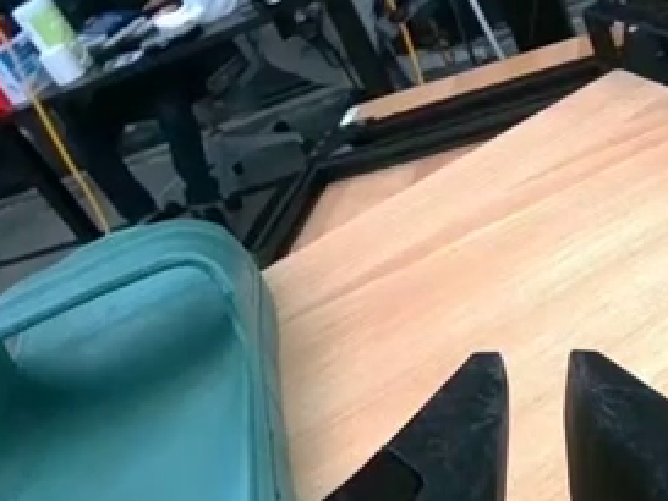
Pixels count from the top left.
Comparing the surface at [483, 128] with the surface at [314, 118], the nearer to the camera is the surface at [483, 128].
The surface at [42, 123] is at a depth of 2.66m.
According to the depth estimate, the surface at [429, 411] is 0.08m from the camera.
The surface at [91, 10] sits 3.04m from the camera.
